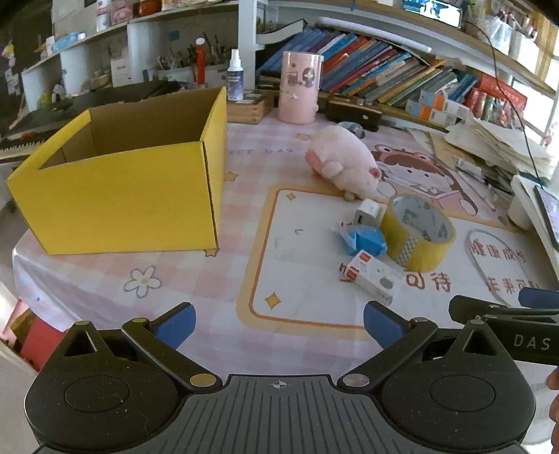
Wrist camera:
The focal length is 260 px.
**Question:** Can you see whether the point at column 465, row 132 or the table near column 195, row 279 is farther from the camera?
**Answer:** The more distant is the point at column 465, row 132.

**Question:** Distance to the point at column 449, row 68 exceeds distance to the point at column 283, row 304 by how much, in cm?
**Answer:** My estimate is 27.7 centimeters.

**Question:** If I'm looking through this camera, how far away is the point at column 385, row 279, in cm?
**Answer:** About 22.9 centimeters.

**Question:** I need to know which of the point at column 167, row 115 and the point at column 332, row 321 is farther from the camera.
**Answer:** The point at column 167, row 115 is more distant.

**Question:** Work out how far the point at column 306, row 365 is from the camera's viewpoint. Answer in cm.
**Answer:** Its depth is about 18.6 centimeters.

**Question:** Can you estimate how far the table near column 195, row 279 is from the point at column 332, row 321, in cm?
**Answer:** Close to 13.0 centimeters.

